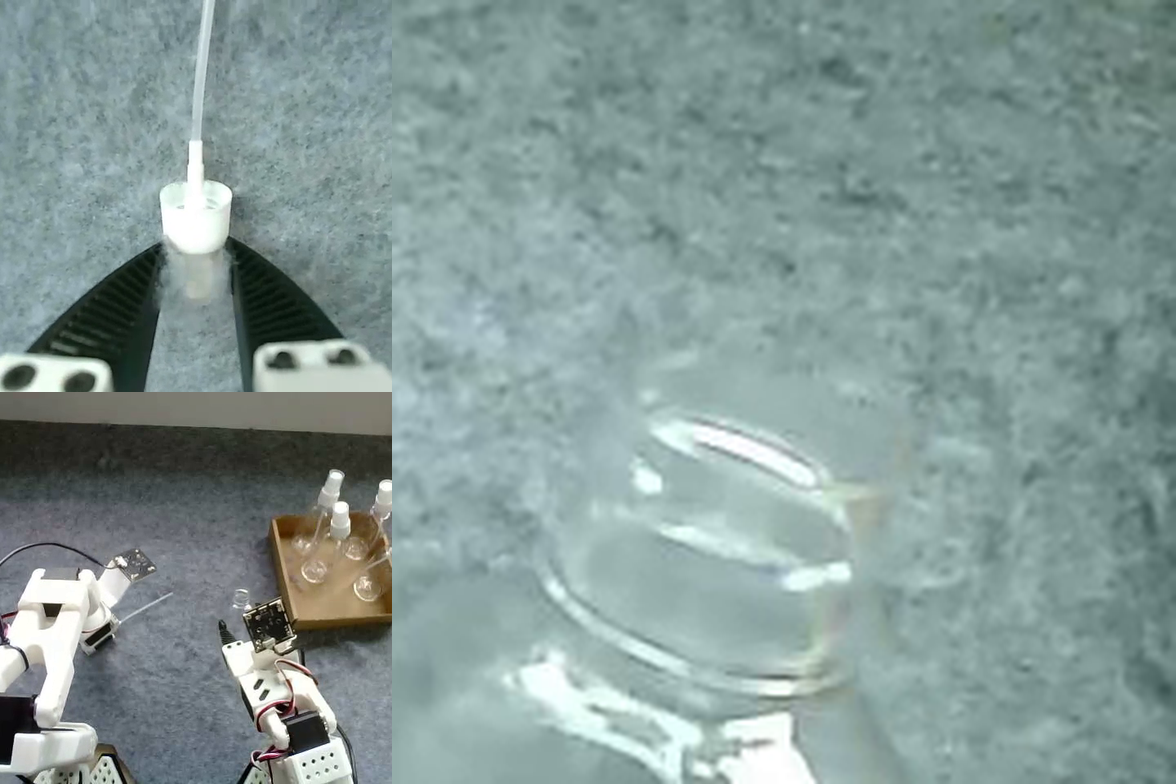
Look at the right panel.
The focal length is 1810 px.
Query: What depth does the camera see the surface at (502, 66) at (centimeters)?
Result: around 27.9cm
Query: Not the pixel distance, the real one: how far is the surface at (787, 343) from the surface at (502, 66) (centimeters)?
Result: around 6.6cm
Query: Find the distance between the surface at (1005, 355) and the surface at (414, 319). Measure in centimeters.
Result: around 8.3cm
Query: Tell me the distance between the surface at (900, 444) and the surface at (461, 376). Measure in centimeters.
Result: around 6.0cm
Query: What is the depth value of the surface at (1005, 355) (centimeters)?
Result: around 26.2cm
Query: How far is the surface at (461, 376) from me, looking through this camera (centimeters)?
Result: around 24.0cm
